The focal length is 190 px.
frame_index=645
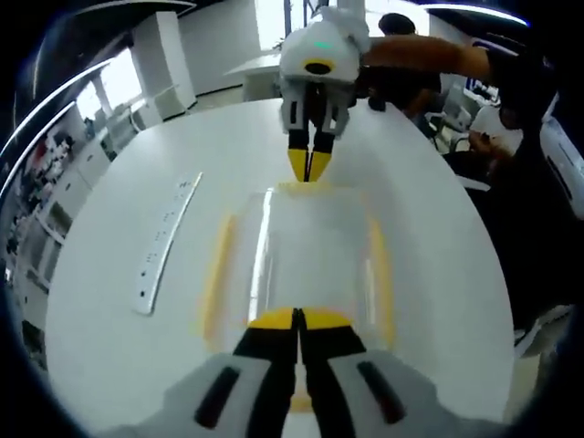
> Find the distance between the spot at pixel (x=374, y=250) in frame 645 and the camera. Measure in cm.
About 23.8 centimeters
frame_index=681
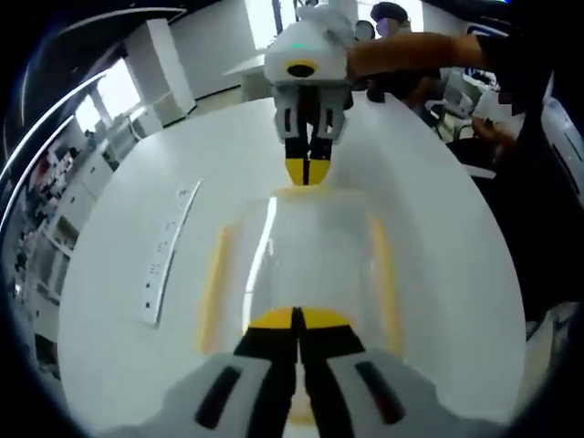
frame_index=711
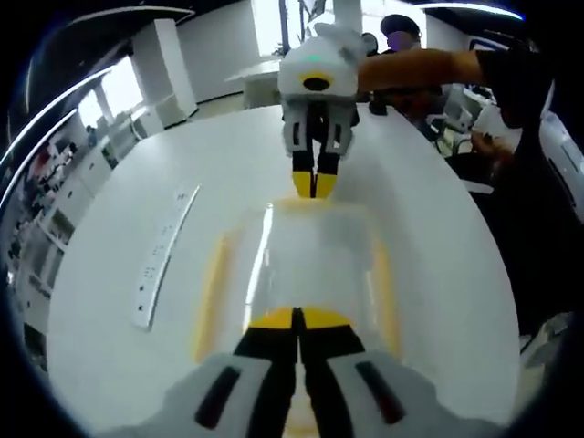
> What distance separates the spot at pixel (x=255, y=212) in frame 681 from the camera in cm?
About 28.7 centimeters
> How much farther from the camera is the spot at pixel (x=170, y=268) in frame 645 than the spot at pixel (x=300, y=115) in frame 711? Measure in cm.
4.6 centimeters
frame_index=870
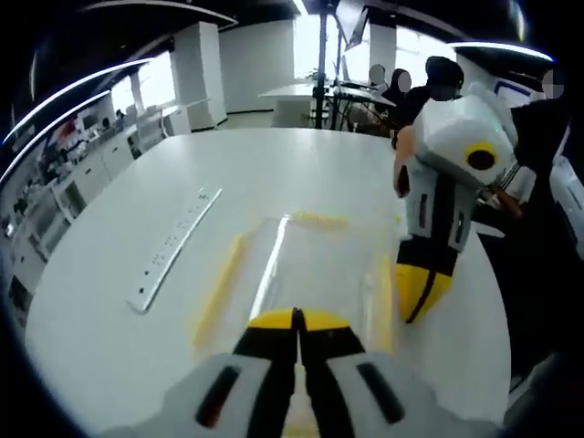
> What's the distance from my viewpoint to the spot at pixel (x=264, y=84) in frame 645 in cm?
About 182.3 centimeters
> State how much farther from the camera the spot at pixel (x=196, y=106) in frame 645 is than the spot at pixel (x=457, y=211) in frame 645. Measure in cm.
About 297.7 centimeters
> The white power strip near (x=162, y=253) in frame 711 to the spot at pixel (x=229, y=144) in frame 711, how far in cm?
About 32.5 centimeters
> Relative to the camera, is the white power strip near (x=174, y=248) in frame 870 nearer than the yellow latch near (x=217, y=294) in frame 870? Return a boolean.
False
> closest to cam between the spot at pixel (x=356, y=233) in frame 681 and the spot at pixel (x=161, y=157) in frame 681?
The spot at pixel (x=356, y=233) in frame 681
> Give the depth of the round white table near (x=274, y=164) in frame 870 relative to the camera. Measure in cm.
About 47.0 centimeters
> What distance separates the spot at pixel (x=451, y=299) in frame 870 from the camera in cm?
About 19.2 centimeters
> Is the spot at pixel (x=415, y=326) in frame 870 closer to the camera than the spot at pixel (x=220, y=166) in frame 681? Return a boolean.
True
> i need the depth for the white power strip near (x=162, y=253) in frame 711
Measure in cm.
About 26.1 centimeters
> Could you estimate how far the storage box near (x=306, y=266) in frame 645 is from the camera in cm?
About 23.3 centimeters
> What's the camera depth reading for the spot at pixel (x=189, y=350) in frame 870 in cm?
About 16.1 centimeters
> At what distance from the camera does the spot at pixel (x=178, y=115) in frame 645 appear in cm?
About 304.6 centimeters
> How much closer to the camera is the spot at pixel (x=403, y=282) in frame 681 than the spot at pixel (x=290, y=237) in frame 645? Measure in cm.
6.6 centimeters
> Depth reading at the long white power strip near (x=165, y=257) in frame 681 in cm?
About 25.9 centimeters
